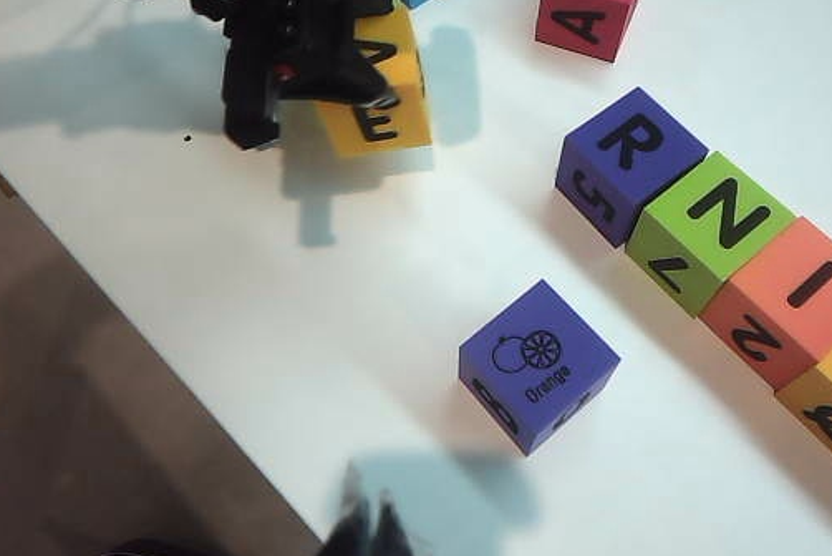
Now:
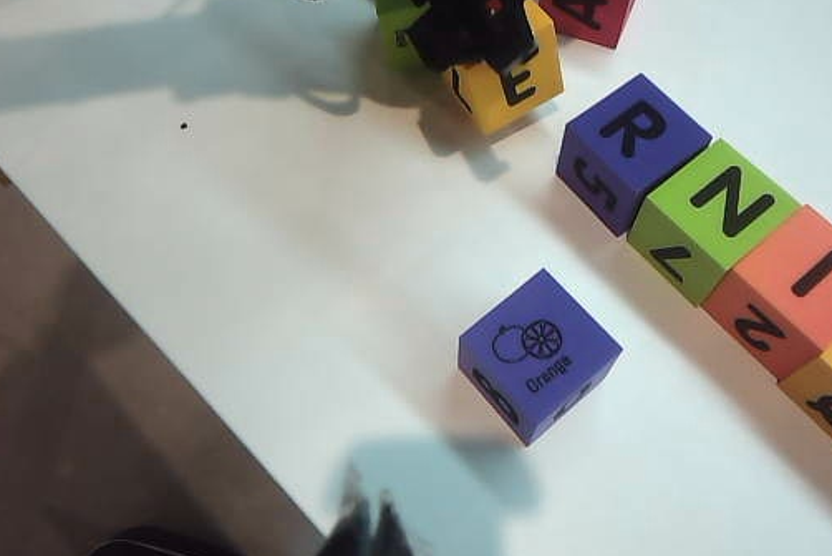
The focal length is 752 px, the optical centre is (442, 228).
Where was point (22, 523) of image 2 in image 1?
[21, 536]
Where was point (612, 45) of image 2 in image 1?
[610, 59]
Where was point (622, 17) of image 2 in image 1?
[620, 31]
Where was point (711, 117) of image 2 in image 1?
[708, 130]
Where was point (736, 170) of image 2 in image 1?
[732, 182]
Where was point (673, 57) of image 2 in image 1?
[670, 71]
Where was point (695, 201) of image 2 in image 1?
[692, 213]
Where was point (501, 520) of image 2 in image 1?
[501, 532]
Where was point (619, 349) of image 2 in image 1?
[617, 359]
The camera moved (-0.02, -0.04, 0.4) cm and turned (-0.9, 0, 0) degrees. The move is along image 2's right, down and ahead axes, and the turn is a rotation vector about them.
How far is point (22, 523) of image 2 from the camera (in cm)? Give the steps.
In image 1: (21, 536)
Lens distortion: small
Corrected for the turn = (21, 536) rotated by (0.9, 0, 0) degrees = (24, 522)
Disparity in x = 24 − 22 = 2 px, too small to triangulate
Estimated depth ≈ 106.4 cm
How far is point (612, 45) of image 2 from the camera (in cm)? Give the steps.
In image 1: (610, 59)
Lens distortion: small
Corrected for the turn = (610, 59) rotated by (0.9, 0, 0) degrees = (611, 47)
Disparity in y = 47 − 45 = 2 px, too small to triangulate
Estimated depth ≈ 45.3 cm
